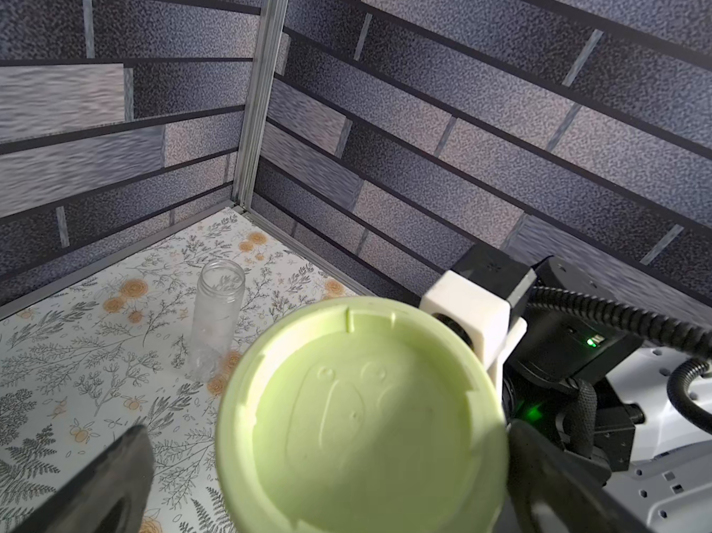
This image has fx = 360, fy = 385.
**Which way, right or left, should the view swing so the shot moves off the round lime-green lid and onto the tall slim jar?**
left

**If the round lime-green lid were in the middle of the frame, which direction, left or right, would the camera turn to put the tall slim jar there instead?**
left

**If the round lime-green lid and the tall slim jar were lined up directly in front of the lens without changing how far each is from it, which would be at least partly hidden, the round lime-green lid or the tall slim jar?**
the tall slim jar

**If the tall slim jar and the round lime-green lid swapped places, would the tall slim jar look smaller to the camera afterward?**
no

